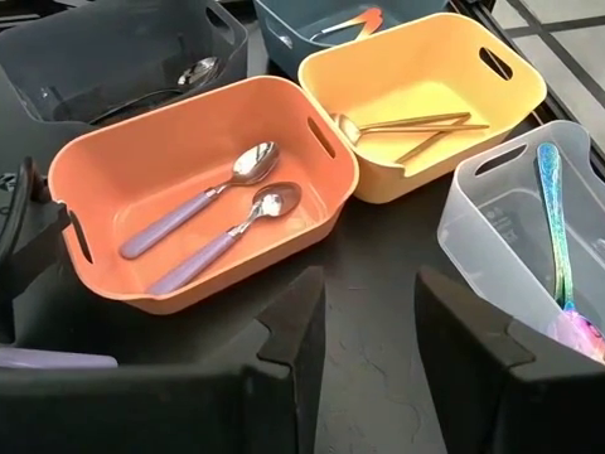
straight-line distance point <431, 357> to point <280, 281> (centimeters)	26.3
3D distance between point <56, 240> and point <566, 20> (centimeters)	249.1
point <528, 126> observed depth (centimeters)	42.1
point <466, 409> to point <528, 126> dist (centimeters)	43.1
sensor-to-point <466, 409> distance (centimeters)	7.2
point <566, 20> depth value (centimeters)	196.6
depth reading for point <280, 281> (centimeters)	34.7
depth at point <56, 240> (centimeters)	25.2
